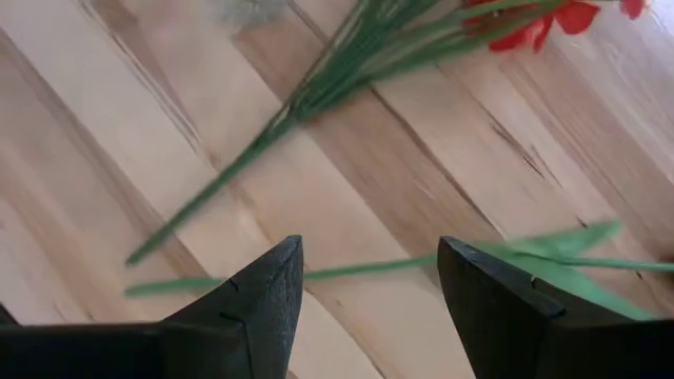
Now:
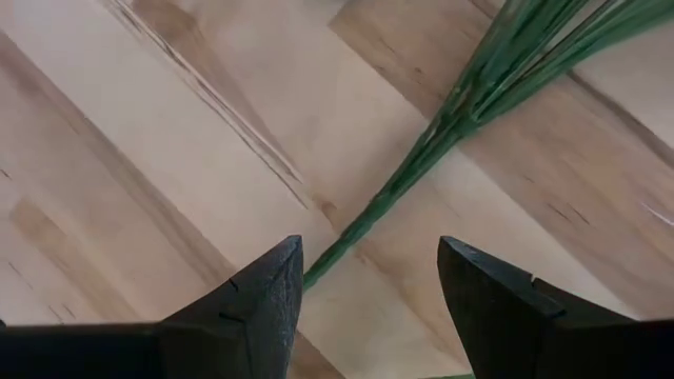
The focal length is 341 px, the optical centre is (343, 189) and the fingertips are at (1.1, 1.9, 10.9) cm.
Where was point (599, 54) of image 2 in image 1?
[391, 80]
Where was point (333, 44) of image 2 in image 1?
[231, 52]
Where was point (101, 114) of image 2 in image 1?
[53, 74]
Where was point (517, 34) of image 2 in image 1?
[340, 57]
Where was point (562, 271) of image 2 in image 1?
[364, 218]
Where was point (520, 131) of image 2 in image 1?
[340, 121]
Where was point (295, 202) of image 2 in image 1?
[192, 151]
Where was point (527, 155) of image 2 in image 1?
[343, 138]
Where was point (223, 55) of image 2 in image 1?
[154, 46]
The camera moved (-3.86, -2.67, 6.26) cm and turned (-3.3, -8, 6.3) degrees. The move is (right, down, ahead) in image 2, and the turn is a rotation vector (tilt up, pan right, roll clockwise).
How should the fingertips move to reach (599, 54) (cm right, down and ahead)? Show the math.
Same point in image 1: (391, 80)
Lens distortion: small
Without the rotation = (391, 80) rotated by (3.3, 8, -6.3) degrees = (428, 47)
Shift in x = 428 - 599 = -171 px
Pixels from centre = 428 - 343 = 85 px
Depth = (focal length * move right - pixels from centre * move ahead) / shift = (341 * (-3.86) - 85 * 6.26) / (-171) = (-1316.26 - 532.1) / (-171) = -1848.36 / (-171) = 10.8 cm
Right of the camera = (x - centre x) * depth / focal length = (599 - 343) * 10.8 / 341 = 8.1 cm
Down from the camera = (y - centre y) * depth / focal length = (54 - 189) * 10.8 / 341 = -4.3 cm
Offset = (right, down, depth) - fingertips = (8.1, -4.3, 10.8) - (1.1, 1.9, 10.9) = (7.0, -6.2, -0.1) cm
Would closing now pinch that exact spot? no
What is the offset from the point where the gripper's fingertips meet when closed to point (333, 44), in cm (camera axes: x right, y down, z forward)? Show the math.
Same point in image 1: (231, 52)
Lens distortion: small
Without the rotation = (231, 52) rotated by (3.3, 8, -6.3) degrees = (265, 45)
Shift in x = 265 - 333 = -68 px
Pixels from centre = 265 - 343 = -78 px
Depth = (focal length * move right - pixels from centre * move ahead) / shift = (341 * (-3.86) - (-78) * 6.26) / (-68) = (-1316.26 - (-488.28)) / (-68) = -827.98 / (-68) = 12.2 cm
Right of the camera = (x - centre x) * depth / focal length = (333 - 343) * 12.2 / 341 = -0.4 cm
Down from the camera = (y - centre y) * depth / focal length = (44 - 189) * 12.2 / 341 = -5.2 cm
Offset = (right, down, depth) - fingertips = (-0.4, -5.2, 12.2) - (1.1, 1.9, 10.9) = (-1.5, -7.1, 1.3) cm
Would closing now pinch that exact spot? no
